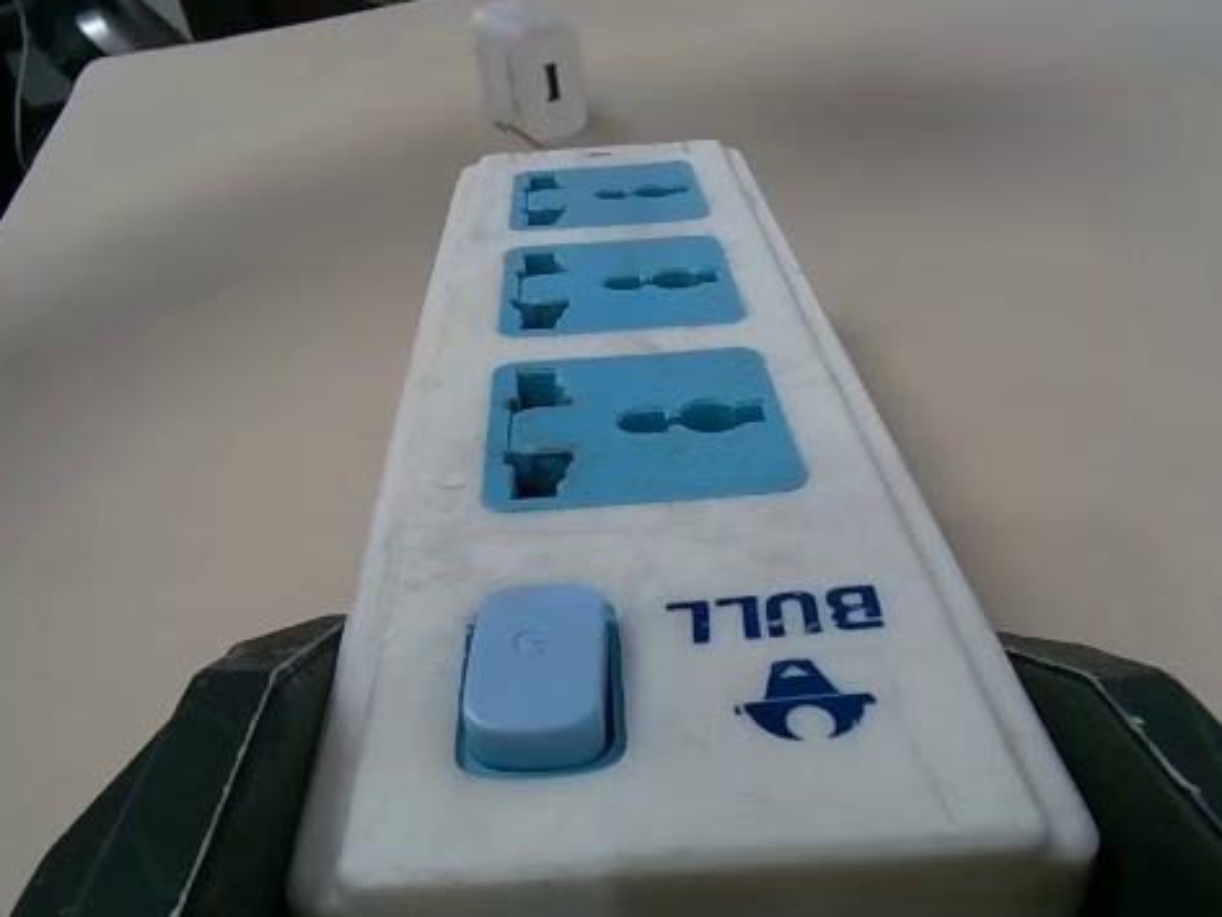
### How far from the camera would you say the charger is (centimeters)?
30.6 cm

### Estimate how far from the lens the switch is. (in centimeters)
7.4 cm

### How wide is the switch from the gripper's point of view (centimeters)?
1.2 cm

